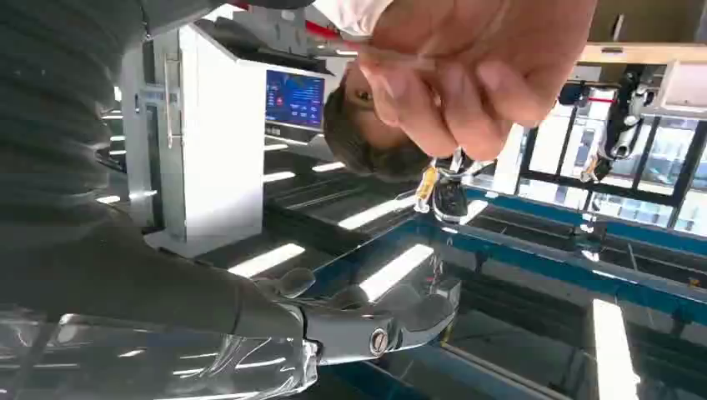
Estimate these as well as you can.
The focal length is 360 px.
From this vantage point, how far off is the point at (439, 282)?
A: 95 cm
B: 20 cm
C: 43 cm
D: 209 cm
D
